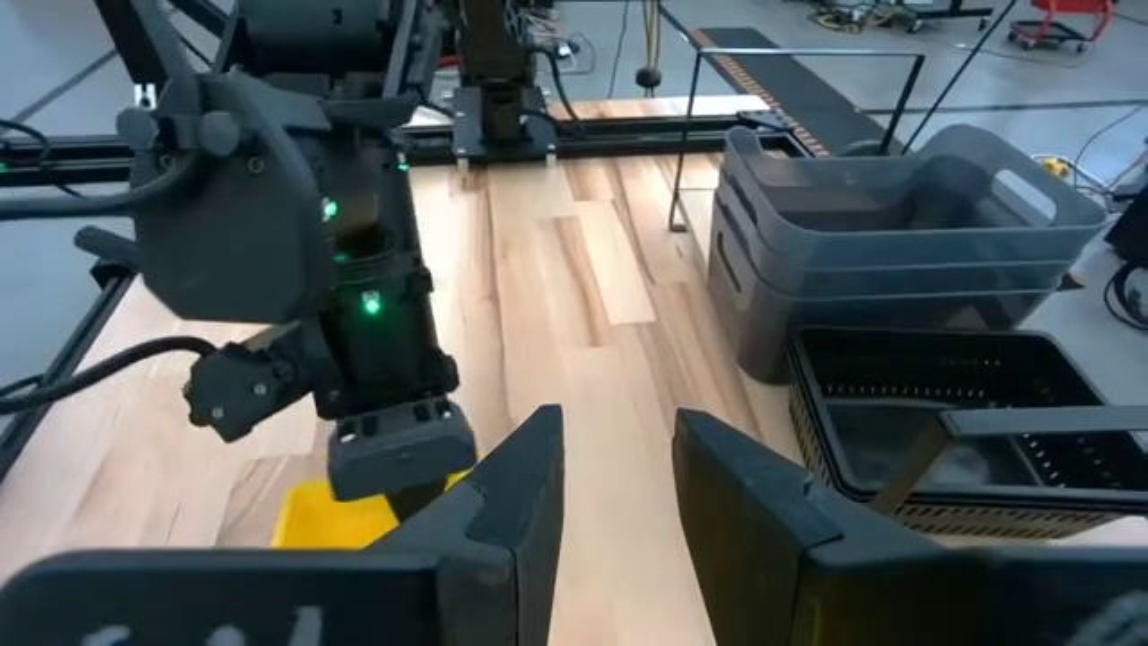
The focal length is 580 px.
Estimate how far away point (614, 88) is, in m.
2.596
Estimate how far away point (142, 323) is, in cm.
48.9
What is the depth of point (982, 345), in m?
0.349
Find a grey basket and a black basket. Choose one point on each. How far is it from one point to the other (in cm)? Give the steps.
Grey basket: at (958, 203), depth: about 43.4 cm
Black basket: at (958, 429), depth: about 20.3 cm
Gap in the image plane: about 20.2 cm
Depth gap = 43.4 - 20.3 = 23.1 cm
Distance = sqrt(gap in the image plane^2 + depth gap^2) = sqrt(20.2^2 + 23.1^2) = 30.7 cm
